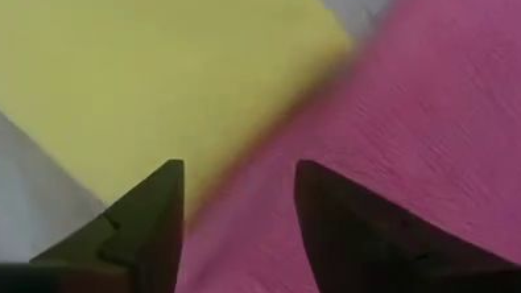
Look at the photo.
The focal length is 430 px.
Is the claim 'the yellow towel at (143, 41) is not on the right side of the photo' correct?
=> Yes.
Imagine arms parked at each side of the frame. Which arm, left or right, would need to stretch less to reach the pink towel at (466, 123)?
=> Right.
